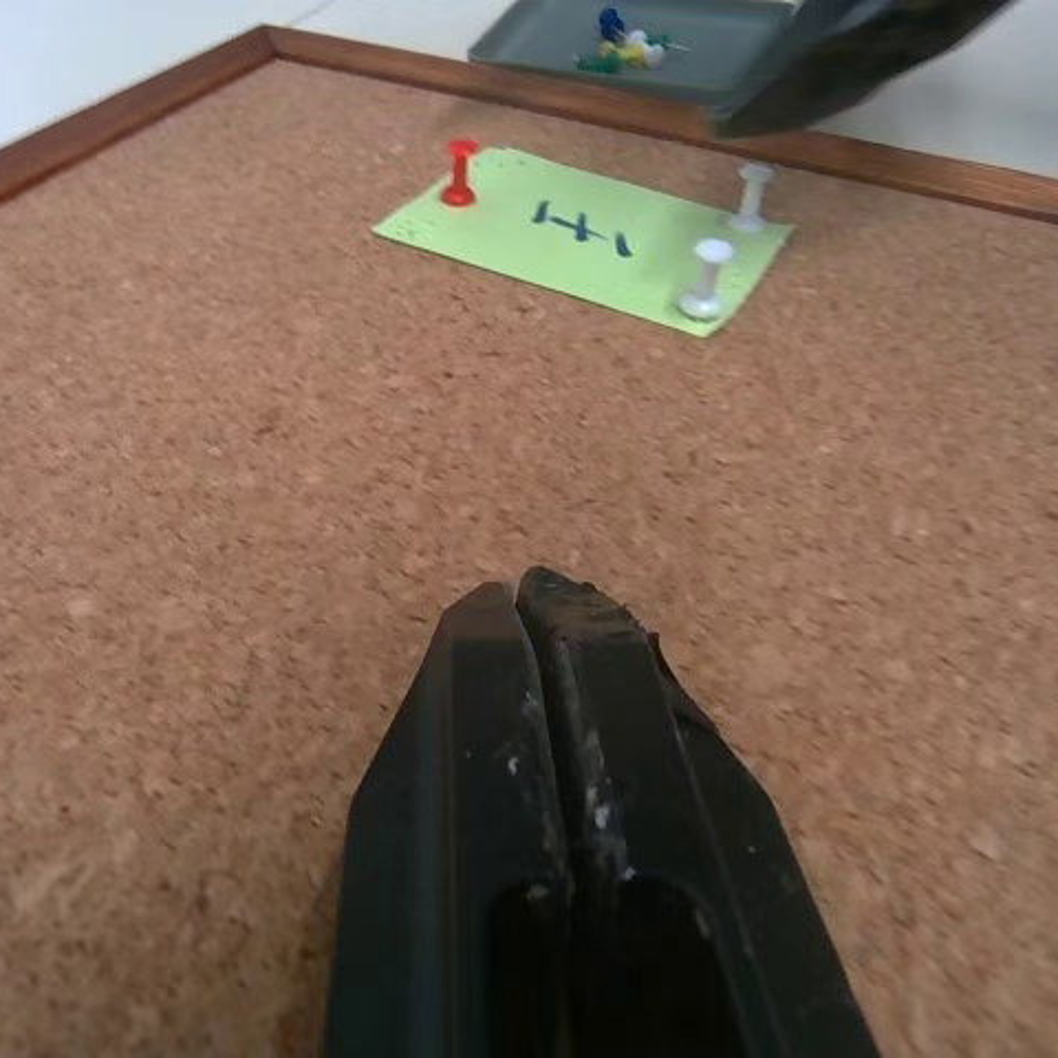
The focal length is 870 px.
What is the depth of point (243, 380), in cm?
14.1
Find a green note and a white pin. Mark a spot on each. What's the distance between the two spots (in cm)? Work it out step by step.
Green note: pixel (605, 241), depth: about 17.2 cm
White pin: pixel (702, 303), depth: about 15.3 cm
Difference in the image plane: about 2.2 cm
Depth difference = 17.2 - 15.3 = 1.9 cm
Distance = sqrt(difference in the image plane^2 + depth difference^2) = sqrt(2.2^2 + 1.9^2) = 2.9 cm
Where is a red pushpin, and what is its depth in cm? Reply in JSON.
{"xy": [457, 197], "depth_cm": 18.2}
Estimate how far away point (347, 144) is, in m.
0.204
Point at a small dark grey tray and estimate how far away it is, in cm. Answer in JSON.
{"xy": [541, 34], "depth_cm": 27.0}
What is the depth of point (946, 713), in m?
0.100
